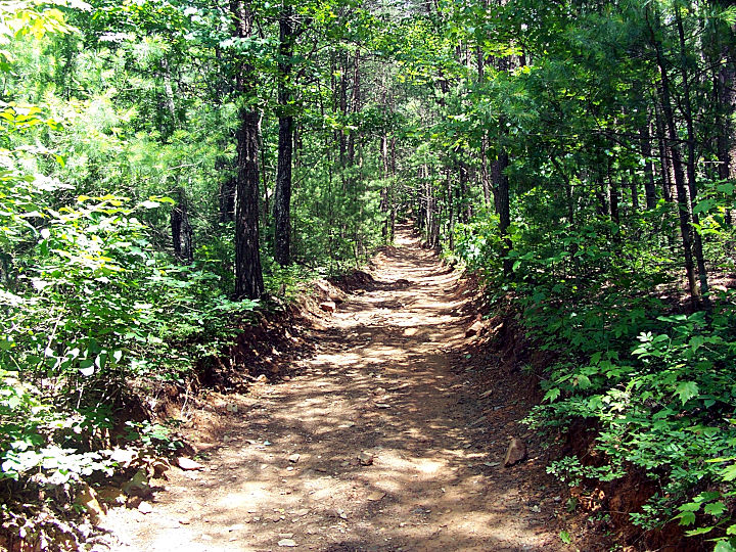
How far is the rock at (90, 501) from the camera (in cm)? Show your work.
Edges: (79, 486), (101, 520)
True span ≈ 21.1 cm
Apparent span = √((101 - 79)² + (520 - 486)²) = 40 px
Focal length ≈ 740 px
Distance = focal length · true span / apparent span = 740 · 21.1 / 40 = 390.4 cm
